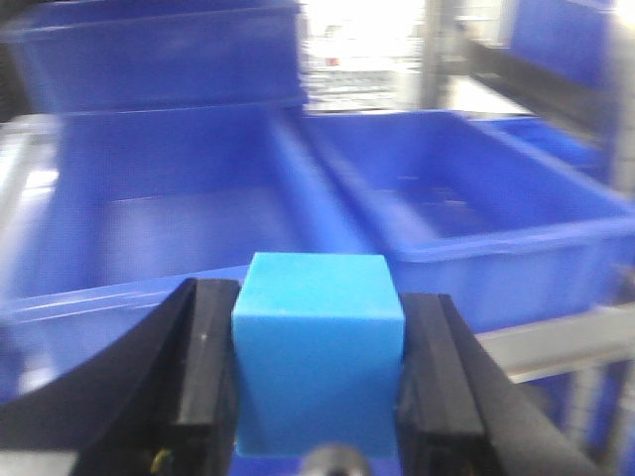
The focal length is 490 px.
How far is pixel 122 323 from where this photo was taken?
453 mm

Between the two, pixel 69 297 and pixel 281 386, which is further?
pixel 69 297

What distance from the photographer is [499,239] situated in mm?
559

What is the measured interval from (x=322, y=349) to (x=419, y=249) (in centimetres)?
43.9

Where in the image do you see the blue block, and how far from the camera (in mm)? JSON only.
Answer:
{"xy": [319, 337], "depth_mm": 100}

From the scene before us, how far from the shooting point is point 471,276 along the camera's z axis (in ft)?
1.83

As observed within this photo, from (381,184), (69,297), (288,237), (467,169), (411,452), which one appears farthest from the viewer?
(381,184)

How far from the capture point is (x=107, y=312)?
17.30 inches

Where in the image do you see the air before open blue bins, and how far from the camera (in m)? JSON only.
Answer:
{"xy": [466, 227], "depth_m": 0.848}

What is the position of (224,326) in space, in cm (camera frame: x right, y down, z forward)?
(-1.6, 2.3, 10.0)

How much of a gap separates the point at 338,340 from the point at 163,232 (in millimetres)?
753

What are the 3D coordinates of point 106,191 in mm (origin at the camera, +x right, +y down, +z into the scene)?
(-339, -43, 844)

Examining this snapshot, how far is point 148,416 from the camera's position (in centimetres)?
7.6

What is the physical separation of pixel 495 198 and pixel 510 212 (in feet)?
0.14

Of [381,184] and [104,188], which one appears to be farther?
[381,184]

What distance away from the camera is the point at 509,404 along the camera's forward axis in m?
0.08

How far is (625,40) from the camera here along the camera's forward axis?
67.7cm

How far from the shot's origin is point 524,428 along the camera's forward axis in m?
0.07

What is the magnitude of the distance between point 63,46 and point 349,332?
83.8cm
